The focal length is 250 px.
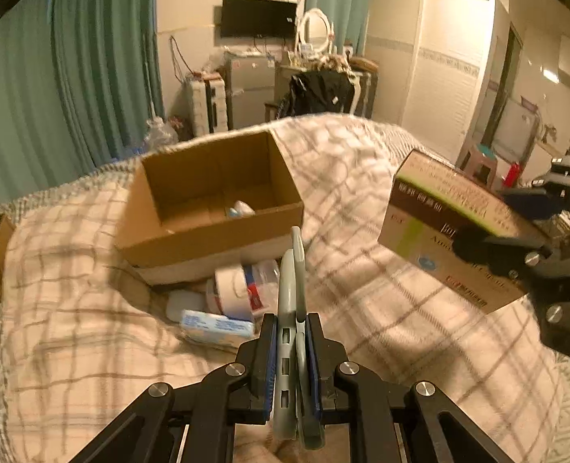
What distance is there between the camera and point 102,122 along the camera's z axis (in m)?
1.669

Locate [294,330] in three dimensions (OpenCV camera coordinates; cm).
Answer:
(0.4, 4.4, 10.6)

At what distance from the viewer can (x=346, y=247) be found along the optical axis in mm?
306

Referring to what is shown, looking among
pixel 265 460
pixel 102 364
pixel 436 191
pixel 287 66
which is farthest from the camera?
pixel 287 66

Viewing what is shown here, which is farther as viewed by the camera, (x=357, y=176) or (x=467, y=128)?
(x=467, y=128)

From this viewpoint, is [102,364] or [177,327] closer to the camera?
[102,364]

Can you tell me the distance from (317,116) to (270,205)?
313 mm

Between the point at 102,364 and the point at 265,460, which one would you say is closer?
the point at 265,460

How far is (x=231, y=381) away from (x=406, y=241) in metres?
0.125

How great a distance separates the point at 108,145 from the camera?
183.7 centimetres

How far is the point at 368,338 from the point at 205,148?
0.349m

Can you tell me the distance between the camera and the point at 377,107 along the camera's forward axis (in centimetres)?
251.3

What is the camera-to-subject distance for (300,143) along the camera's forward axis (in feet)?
1.622

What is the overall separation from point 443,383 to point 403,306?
0.081 m

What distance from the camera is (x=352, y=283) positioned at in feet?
0.796

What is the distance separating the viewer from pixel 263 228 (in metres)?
0.275

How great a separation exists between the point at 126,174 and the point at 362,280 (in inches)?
20.62

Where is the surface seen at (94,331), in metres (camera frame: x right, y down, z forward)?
(-0.201, 0.098, 0.191)

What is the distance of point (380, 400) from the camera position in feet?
0.182

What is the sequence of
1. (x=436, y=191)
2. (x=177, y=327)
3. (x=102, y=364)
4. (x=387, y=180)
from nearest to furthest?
(x=436, y=191) < (x=102, y=364) < (x=177, y=327) < (x=387, y=180)

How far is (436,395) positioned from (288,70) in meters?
2.458

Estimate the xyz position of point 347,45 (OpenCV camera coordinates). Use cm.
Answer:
(67.5, -211.3, 218.5)

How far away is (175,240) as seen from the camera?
0.248m
